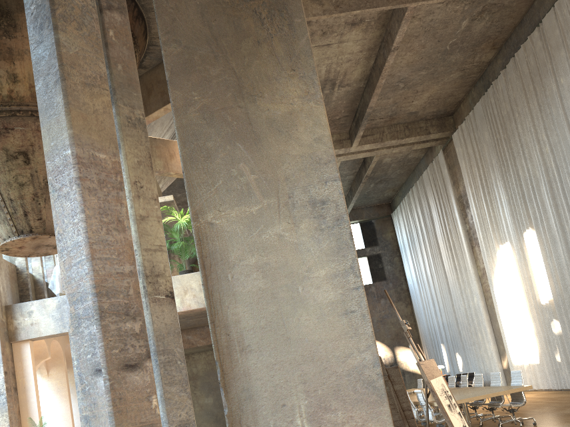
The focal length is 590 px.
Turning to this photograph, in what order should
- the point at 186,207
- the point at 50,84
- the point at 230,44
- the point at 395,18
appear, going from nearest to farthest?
the point at 50,84 < the point at 230,44 < the point at 395,18 < the point at 186,207

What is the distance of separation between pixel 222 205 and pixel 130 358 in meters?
1.36

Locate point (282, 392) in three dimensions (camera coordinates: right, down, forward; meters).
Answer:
(-0.02, 1.18, 3.77)

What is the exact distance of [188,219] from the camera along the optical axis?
42.8 ft

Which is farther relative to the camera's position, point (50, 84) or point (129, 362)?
point (50, 84)

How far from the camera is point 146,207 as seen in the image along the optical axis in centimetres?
534

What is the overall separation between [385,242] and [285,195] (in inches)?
990

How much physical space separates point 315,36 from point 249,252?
442 inches

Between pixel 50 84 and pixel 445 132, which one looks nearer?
pixel 50 84

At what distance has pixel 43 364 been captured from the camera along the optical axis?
12402mm

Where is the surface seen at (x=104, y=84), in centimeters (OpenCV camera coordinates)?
(-111, -78, 373)

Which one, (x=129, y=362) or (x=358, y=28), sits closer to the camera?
(x=129, y=362)

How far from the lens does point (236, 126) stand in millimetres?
4325

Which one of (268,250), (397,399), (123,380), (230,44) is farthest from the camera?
(397,399)

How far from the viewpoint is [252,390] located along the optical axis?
148 inches

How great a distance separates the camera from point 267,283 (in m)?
3.99

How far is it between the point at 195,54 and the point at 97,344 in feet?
7.69

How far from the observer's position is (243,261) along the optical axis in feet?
13.2

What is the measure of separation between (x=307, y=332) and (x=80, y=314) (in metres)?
1.49

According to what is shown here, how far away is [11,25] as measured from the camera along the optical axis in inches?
245

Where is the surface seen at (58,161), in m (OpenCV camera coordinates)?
(-1.32, -0.29, 3.48)

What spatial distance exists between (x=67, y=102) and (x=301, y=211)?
165 centimetres

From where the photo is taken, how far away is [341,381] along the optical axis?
3.81m
